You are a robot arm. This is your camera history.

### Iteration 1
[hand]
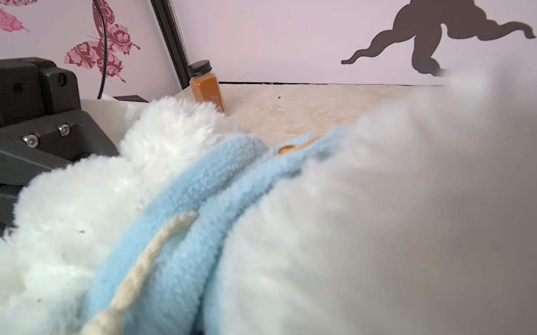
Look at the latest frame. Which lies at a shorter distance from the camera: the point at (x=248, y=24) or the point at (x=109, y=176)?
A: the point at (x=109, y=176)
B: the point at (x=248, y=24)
A

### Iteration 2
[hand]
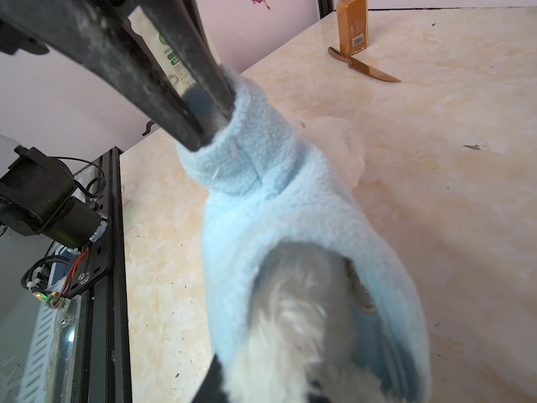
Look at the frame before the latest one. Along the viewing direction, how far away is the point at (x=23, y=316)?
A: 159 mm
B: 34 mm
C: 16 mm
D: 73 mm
D

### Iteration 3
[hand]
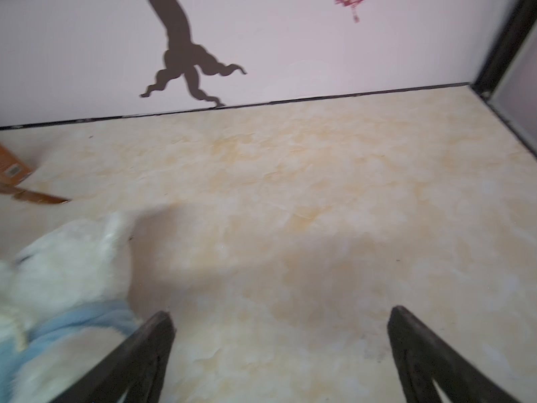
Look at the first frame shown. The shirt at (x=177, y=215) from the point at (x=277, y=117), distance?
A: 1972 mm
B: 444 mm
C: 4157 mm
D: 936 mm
B
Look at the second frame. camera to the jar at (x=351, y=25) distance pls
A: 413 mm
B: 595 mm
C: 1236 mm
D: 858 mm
A
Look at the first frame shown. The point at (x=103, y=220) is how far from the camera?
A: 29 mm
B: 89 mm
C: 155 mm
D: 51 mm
B
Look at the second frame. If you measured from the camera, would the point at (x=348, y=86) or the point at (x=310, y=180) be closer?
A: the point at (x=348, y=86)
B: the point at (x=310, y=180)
B
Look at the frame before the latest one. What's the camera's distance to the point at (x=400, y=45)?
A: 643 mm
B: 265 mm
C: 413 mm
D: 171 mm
C
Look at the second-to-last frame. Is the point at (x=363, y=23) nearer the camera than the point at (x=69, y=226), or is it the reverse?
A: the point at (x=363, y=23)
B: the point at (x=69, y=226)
B
